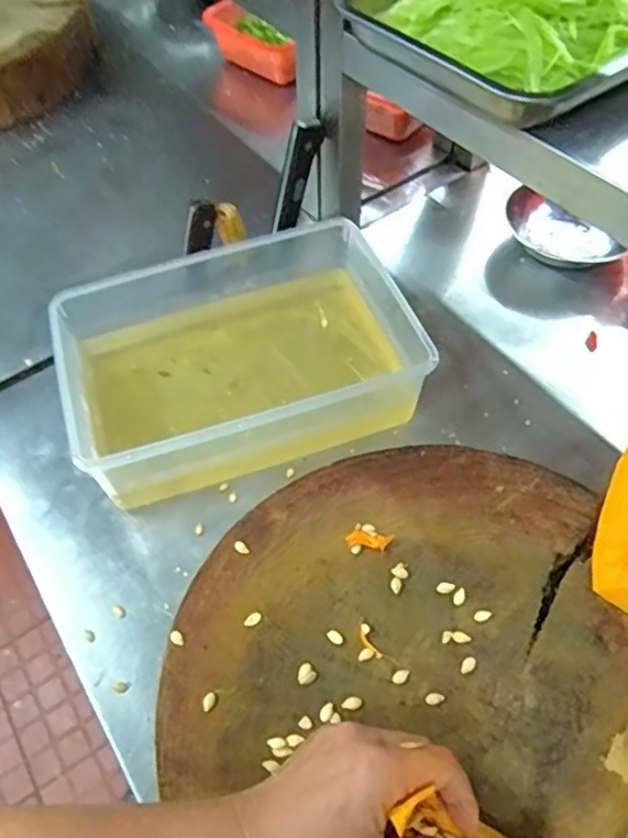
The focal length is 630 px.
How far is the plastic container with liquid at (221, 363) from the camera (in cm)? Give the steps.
Opposite edges: (64, 422), (419, 321)
Actual size: about 38.5 cm
Apparent size = sqrt((419 - 64)^2 + (422 - 321)^2) = 369 px
Depth = focal length * actual size / apparent size = 630 * 38.5 / 369 = 65.7 cm
